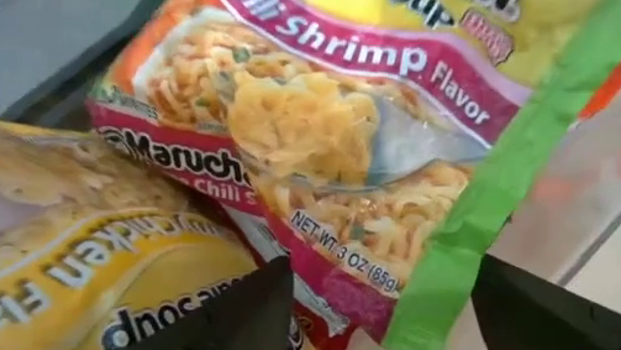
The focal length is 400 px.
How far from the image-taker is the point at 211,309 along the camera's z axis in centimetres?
7.3

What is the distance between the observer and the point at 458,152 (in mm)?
102

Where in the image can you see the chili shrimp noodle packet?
(363, 119)

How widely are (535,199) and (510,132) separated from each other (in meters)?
0.114

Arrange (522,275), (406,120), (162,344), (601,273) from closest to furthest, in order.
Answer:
1. (162,344)
2. (522,275)
3. (406,120)
4. (601,273)

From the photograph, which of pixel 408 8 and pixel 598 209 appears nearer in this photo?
pixel 408 8

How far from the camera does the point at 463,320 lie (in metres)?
0.180

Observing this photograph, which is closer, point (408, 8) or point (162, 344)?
point (162, 344)

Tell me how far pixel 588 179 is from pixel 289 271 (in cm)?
17.5

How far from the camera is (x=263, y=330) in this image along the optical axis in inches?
3.08

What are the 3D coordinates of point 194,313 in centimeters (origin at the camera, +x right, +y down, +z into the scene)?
(-2.1, 2.5, 7.2)

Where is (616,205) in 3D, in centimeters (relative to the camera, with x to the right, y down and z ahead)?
(15.5, 1.5, 18.9)

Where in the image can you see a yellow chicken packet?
(79, 267)

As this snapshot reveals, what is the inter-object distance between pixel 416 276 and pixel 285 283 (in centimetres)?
3.3

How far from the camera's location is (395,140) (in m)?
0.106

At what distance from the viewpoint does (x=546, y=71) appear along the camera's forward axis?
0.326 ft

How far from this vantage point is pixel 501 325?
0.272ft

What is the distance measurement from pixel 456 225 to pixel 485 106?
0.032m

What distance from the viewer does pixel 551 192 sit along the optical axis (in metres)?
0.191
